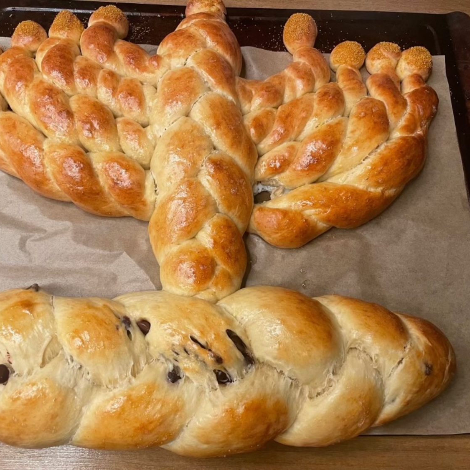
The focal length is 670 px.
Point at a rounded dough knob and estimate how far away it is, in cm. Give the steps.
Pixel: (300, 32)
Opposite edges: (290, 52), (307, 14)
Size in the image = sqrt((307 - 290)^2 + (52 - 14)^2) = 42 px
True size ≈ 3.9 cm
Depth = focal length * true size / size in the image = 670 * 3.9 / 42 = 62.2 cm
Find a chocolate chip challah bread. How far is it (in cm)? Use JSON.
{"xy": [188, 368], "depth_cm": 45.2}
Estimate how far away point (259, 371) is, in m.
0.46
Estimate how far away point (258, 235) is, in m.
0.56
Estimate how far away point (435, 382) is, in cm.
48.3
